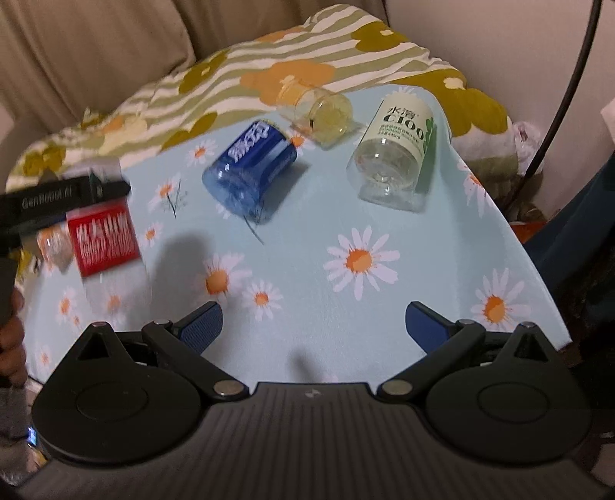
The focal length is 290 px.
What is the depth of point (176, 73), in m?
1.102
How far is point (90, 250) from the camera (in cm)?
14.0
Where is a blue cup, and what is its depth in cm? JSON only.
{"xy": [250, 169], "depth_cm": 25.3}
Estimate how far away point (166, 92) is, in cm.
100.8
